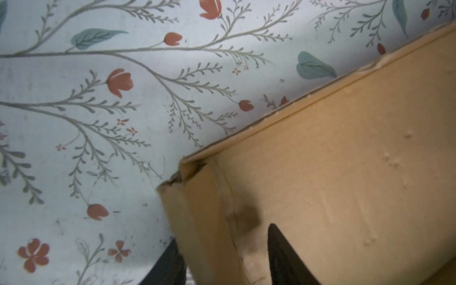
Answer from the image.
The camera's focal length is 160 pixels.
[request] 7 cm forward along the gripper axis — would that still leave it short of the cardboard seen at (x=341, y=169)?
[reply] no
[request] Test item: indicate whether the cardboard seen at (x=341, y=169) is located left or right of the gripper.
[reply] right
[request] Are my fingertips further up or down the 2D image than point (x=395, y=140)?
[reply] down
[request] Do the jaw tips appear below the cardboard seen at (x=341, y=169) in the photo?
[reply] yes
